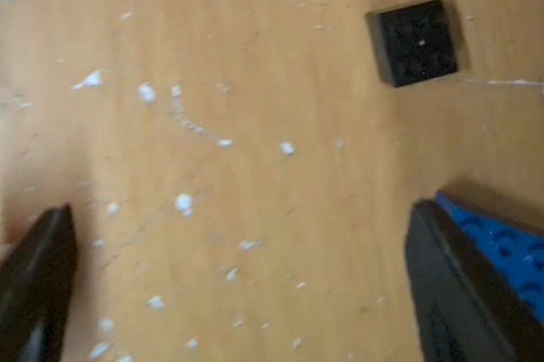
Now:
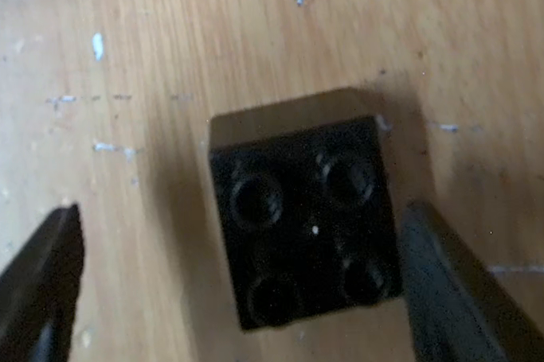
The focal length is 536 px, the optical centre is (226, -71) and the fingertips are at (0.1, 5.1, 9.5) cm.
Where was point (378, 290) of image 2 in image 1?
[447, 69]
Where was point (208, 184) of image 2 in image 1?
[363, 42]
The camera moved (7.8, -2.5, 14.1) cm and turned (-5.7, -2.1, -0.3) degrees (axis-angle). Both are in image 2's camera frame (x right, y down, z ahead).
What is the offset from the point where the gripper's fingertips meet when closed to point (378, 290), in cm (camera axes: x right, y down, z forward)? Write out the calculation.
In image 1: (447, 69)
Lens distortion: small
Without the rotation = (447, 69) rotated by (5.7, 2.1, 0.3) degrees = (465, 16)
Disparity in y = 16 - 290 = -274 px
Pixels from centre = 16 - (-71) = 87 px
Depth = (focal length * move down - pixels from centre * move ahead) / disparity = (536 * (-2.5) - 87 * 14.1) / (-274) = (-1340 - 1226.7) / (-274) = -2566.7 / (-274) = 9.4 cm
Right of the camera: about 2.7 cm
Down from the camera: about 5.9 cm
Offset = (right, down, depth) - fingertips = (2.7, 5.9, 9.4) - (0.1, 5.1, 9.5) = (2.6, 0.8, -0.1) cm
Would closing now pinch that exact spot? maybe
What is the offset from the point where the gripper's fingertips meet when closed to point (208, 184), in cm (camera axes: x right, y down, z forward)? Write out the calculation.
In image 1: (363, 42)
Lens distortion: small
Without the rotation = (363, 42) rotated by (5.7, 2.1, 0.3) degrees = (381, -11)
Disparity in y = -11 - 184 = -195 px
Pixels from centre = -11 - (-71) = 60 px
Depth = (focal length * move down - pixels from centre * move ahead) / disparity = (536 * (-2.5) - 60 * 14.1) / (-195) = (-1340 - 846) / (-195) = -2186 / (-195) = 11.2 cm
Right of the camera: about -0.4 cm
Down from the camera: about 5.0 cm
Offset = (right, down, depth) - fingertips = (-0.4, 5.0, 11.2) - (0.1, 5.1, 9.5) = (-0.5, -0.1, 1.7) cm
Would closing now pinch that exact spot? no
